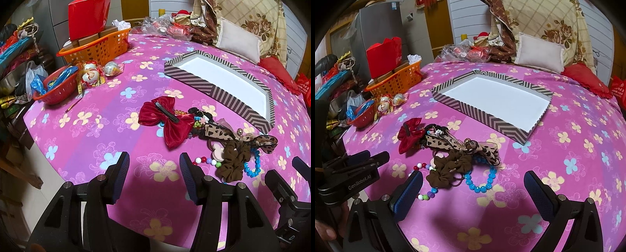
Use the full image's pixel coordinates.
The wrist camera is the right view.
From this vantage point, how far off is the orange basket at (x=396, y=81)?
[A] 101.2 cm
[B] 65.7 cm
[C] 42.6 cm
[C] 42.6 cm
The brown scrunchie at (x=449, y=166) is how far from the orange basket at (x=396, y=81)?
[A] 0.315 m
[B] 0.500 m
[B] 0.500 m
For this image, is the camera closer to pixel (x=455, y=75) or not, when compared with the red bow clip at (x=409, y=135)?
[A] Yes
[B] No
[B] No
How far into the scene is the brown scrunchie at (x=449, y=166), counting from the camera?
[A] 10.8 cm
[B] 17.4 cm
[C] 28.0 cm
[B] 17.4 cm
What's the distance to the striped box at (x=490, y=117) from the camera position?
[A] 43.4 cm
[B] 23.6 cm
[B] 23.6 cm
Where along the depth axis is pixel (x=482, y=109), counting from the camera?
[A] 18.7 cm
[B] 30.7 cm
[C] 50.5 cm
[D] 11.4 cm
[B] 30.7 cm
